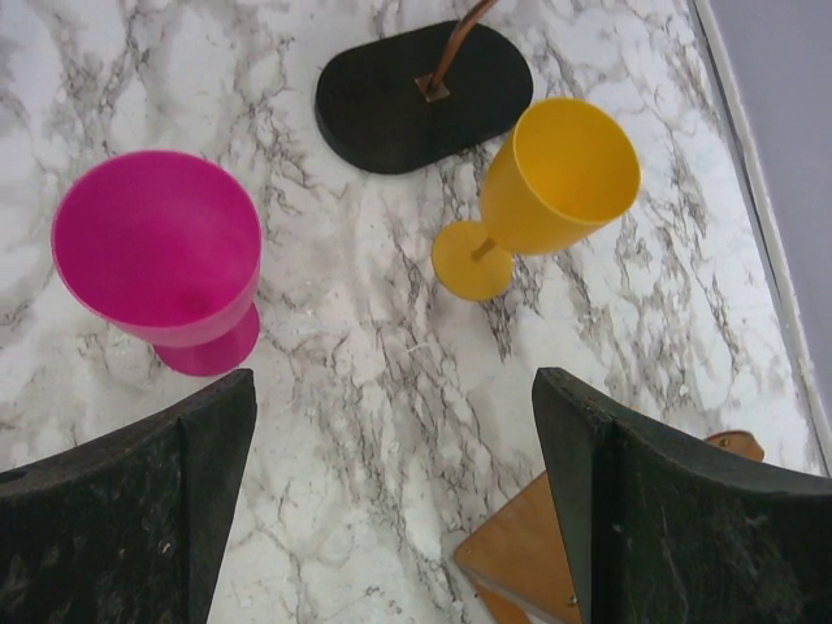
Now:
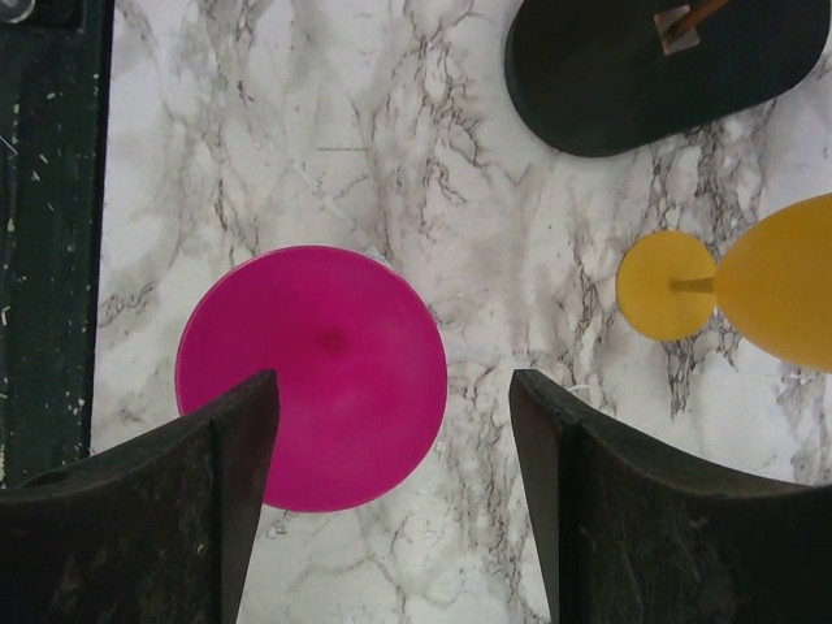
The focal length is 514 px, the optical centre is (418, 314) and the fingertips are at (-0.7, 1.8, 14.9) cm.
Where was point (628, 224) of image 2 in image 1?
[432, 218]
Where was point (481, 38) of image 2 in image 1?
[296, 103]
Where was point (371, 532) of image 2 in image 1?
[257, 502]
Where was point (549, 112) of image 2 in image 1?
[354, 144]
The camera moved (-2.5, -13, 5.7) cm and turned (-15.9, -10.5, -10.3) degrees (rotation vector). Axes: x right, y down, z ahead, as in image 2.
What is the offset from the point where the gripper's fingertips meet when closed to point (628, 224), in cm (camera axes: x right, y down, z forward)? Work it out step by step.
Same point in image 1: (432, 218)
Lens distortion: small
Without the rotation = (432, 218) rotated by (15.9, 10.5, 10.3) degrees = (567, 67)
Shift in y = 67 - 224 = -157 px
Pixels from centre = 67 - 314 = -247 px
Depth = (focal length * move down - pixels from centre * move ahead) / shift = (514 * (-13) - (-247) * 5.7) / (-157) = (-6682 - (-1407.9)) / (-157) = -5274.1 / (-157) = 33.6 cm
Right of the camera = (x - centre x) * depth / focal length = (628 - 418) * 33.6 / 514 = 13.7 cm
Down from the camera = (y - centre y) * depth / focal length = (224 - 314) * 33.6 / 514 = -5.9 cm
Offset = (right, down, depth) - fingertips = (13.7, -5.9, 33.6) - (-0.7, 1.8, 14.9) = (14.4, -7.7, 18.7) cm
Is that point where the fingertips would close? no
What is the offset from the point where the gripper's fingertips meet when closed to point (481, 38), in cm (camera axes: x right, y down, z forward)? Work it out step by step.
Same point in image 1: (296, 103)
Lens distortion: small
Without the rotation = (296, 103) rotated by (15.9, 10.5, 10.3) degrees = (439, -97)
Shift in y = -97 - 38 = -135 px
Pixels from centre = -97 - 314 = -411 px
Depth = (focal length * move down - pixels from centre * move ahead) / shift = (514 * (-13) - (-411) * 5.7) / (-135) = (-6682 - (-2342.7)) / (-135) = -4339.3 / (-135) = 32.1 cm
Right of the camera: about 4.0 cm
Down from the camera: about -17.4 cm
Offset = (right, down, depth) - fingertips = (4.0, -17.4, 32.1) - (-0.7, 1.8, 14.9) = (4.7, -19.2, 17.2) cm
Is that point where the fingertips would close? no
